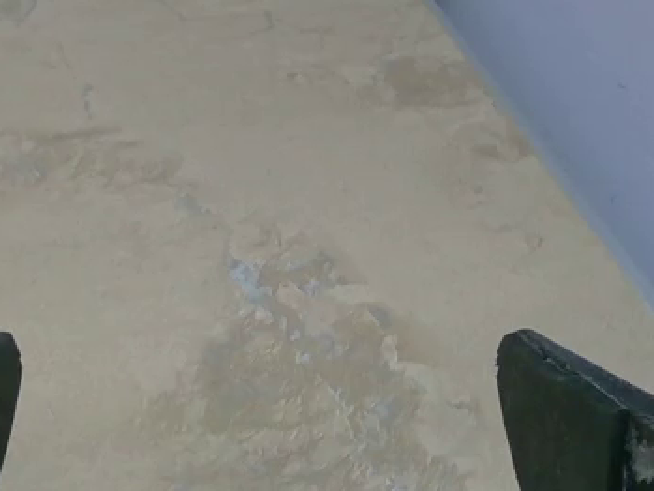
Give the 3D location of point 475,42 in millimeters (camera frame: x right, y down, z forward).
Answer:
(85, -118, 481)

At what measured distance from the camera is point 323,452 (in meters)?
0.263

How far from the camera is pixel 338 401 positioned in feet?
0.909

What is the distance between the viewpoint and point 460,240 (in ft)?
1.115

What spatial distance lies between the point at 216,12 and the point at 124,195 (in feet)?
0.484

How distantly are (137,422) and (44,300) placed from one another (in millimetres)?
61

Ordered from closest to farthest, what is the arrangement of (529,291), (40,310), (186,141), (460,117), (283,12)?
(40,310)
(529,291)
(186,141)
(460,117)
(283,12)

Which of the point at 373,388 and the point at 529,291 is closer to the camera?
the point at 373,388

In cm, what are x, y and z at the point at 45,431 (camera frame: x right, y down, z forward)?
(-9.0, 6.0, 25.1)

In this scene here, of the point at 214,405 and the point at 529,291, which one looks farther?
the point at 529,291

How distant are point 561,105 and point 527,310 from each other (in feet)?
0.476

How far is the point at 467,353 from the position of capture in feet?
0.984

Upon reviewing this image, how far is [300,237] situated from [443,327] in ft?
0.219

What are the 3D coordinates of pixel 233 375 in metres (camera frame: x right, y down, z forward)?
(-0.033, 0.045, 0.277)

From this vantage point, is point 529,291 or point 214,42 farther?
point 214,42

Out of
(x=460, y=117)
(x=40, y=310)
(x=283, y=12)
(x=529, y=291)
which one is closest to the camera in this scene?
(x=40, y=310)

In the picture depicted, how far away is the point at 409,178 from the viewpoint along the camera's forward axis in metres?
0.361

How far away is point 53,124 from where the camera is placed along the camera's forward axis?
0.349 m

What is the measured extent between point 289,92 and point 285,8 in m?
0.075

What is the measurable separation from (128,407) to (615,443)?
191 mm

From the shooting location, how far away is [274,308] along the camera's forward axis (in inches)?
11.82

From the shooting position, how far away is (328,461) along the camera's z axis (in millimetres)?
261

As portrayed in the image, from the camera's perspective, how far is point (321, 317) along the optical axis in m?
0.301
